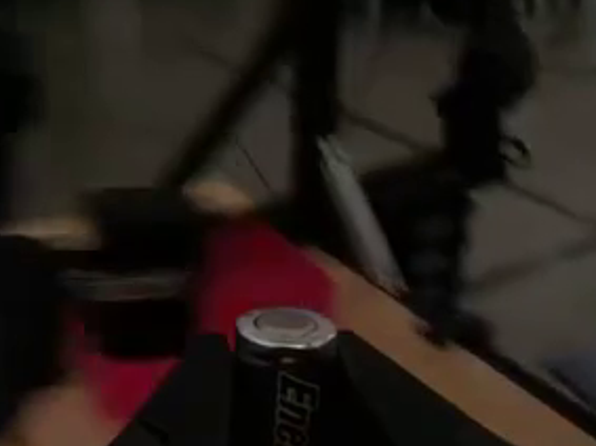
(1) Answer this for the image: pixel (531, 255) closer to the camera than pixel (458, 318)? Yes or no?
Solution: No.
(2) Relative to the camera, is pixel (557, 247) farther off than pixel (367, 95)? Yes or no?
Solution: No.
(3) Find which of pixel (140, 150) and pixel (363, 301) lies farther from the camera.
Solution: pixel (140, 150)
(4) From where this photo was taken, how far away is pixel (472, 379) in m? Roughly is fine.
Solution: 0.5
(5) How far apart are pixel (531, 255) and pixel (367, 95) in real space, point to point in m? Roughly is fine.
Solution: 1.7
